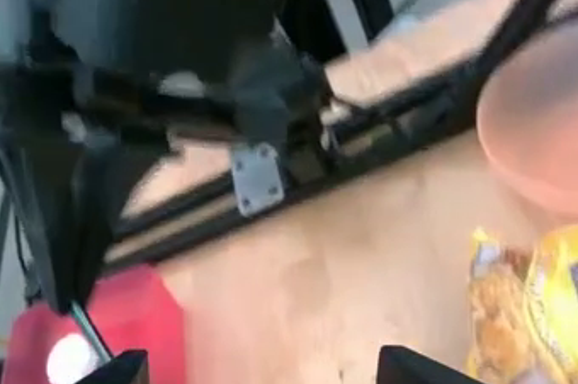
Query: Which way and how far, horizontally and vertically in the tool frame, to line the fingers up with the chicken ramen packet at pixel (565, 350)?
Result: right by 0.210 metres, then down by 0.108 metres
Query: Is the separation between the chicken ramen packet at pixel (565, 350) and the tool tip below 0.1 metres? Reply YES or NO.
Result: NO
